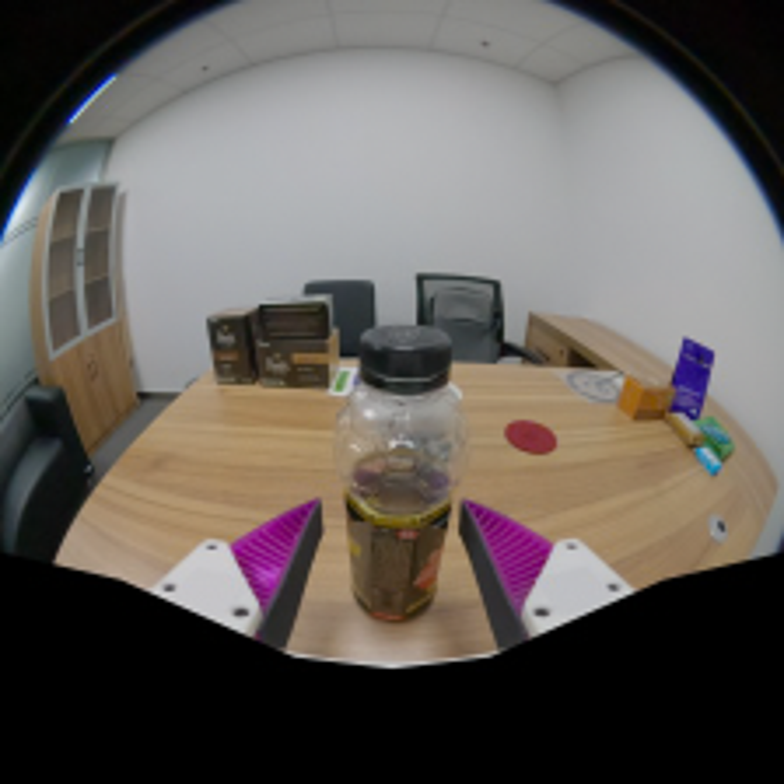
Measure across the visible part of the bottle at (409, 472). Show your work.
True span ≈ 5.6 cm
Edges: (341, 472), (460, 472)
Span in the image = 460 − 341 = 119 px
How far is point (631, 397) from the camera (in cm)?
50.0
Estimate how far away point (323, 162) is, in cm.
133.6
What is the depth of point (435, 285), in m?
1.387
